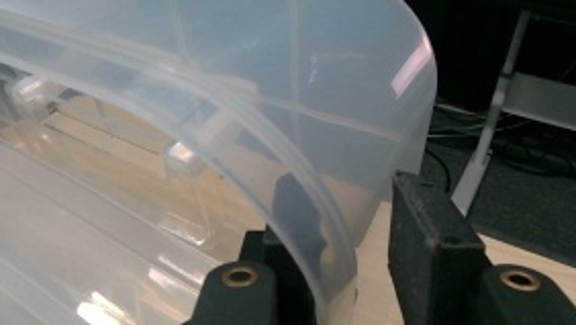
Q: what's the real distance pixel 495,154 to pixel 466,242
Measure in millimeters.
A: It's about 1912 mm.
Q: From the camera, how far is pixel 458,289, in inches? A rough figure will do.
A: Estimated at 3 in.
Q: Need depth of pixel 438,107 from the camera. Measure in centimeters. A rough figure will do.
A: The camera is 207 cm from pixel 438,107.
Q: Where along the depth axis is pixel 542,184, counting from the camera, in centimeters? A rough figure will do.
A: I'd estimate 163 cm.
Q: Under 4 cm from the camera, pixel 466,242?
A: no
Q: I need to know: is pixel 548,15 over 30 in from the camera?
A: yes
